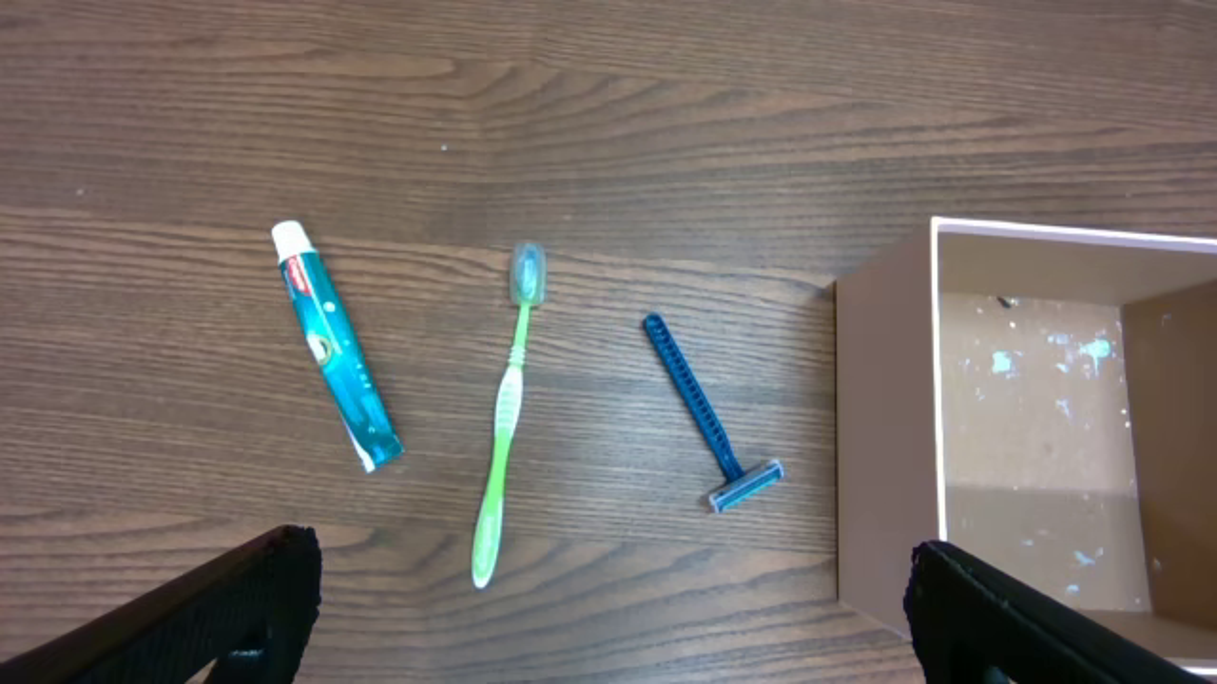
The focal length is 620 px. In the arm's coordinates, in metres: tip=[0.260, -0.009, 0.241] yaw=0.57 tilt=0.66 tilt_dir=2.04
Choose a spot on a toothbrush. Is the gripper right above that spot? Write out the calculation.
Toothbrush: pixel (529, 255)
Spot straight below the gripper: (572, 496)
Offset right in the picture ≈ -0.027 m
Offset up in the picture ≈ 0.129 m
Picture right, in the arm's axes = (cos(yaw), sin(yaw)) = (cos(0.57), sin(0.57)) = (0.842, 0.540)
Picture up, in the arm's axes = (-sin(yaw), cos(yaw)) = (-0.540, 0.842)
Move = offset right × picture right + offset up × picture up = -0.027 × (0.842, 0.540) + 0.129 × (-0.540, 0.842) = (-0.092, 0.094) m
New position = tip + move = (0.260, -0.009) + (-0.092, 0.094) = (0.168, 0.085) m
Length of the move = √((-0.092)² + 0.094²) = 0.132 m
Lined up (within 0.02 m)? 0.132 ≥ 0.02, so no
